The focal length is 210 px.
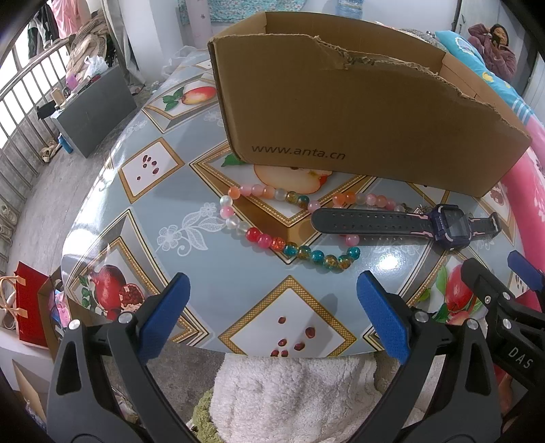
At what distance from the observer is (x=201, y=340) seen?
0.404 ft

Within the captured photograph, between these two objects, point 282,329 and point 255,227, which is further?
point 255,227

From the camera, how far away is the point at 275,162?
0.18m

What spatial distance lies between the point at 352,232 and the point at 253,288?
7.8cm

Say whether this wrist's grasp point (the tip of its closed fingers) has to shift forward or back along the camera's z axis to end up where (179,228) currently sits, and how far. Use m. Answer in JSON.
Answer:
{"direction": "forward", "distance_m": 0.025}

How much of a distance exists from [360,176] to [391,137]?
52mm

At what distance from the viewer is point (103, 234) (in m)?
0.15

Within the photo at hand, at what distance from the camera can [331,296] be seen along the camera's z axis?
0.13 m

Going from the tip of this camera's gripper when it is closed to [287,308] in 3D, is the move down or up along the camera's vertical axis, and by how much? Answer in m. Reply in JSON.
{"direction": "down", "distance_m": 0.025}

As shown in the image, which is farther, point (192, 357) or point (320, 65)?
point (192, 357)

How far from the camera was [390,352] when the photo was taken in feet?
0.21

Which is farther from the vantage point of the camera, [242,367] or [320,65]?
[242,367]

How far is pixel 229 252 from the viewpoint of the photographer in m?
0.15

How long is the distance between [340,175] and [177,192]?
0.478ft

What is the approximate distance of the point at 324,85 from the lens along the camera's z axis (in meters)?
0.11

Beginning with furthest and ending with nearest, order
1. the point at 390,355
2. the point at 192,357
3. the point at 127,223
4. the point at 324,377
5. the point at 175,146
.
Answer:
the point at 192,357 → the point at 175,146 → the point at 127,223 → the point at 324,377 → the point at 390,355

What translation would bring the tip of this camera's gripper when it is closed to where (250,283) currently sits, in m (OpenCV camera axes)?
(-0.016, 0.010, 0.006)

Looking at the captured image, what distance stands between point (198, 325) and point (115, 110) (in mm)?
1585

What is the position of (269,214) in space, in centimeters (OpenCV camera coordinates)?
(-0.4, -0.2, 16.0)

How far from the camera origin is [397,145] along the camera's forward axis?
0.447 ft

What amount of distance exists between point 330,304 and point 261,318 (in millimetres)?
47

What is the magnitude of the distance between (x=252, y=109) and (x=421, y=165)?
149 millimetres

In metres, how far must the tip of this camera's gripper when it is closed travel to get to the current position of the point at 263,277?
0.01

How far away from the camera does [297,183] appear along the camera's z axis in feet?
0.57

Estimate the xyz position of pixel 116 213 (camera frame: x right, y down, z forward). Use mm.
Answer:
(-155, -4, 164)

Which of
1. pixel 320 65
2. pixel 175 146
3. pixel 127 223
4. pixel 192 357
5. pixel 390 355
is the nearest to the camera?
pixel 390 355

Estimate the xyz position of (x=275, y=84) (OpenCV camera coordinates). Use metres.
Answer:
(0.001, -0.082, 0.110)
